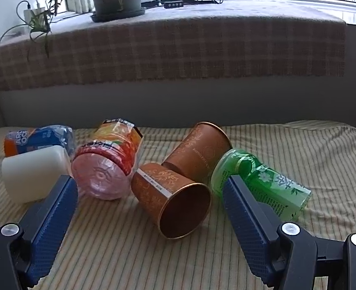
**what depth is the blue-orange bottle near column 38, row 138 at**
The scene depth at the blue-orange bottle near column 38, row 138 is 37.9cm.

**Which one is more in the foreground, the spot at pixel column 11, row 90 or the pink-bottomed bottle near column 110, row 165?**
In the depth comparison of the spot at pixel column 11, row 90 and the pink-bottomed bottle near column 110, row 165, the closer one is the pink-bottomed bottle near column 110, row 165.

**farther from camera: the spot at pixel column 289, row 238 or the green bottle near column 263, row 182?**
Measured from the camera, the farther of the spot at pixel column 289, row 238 and the green bottle near column 263, row 182 is the green bottle near column 263, row 182.

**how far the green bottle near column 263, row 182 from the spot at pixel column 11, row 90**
The distance of the green bottle near column 263, row 182 from the spot at pixel column 11, row 90 is about 67.2cm.

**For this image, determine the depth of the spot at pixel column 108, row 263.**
In this image, the depth of the spot at pixel column 108, row 263 is roughly 25.9cm.

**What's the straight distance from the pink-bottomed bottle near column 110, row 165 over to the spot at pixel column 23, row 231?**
The estimated distance from the spot at pixel column 23, row 231 to the pink-bottomed bottle near column 110, row 165 is 23.6cm.

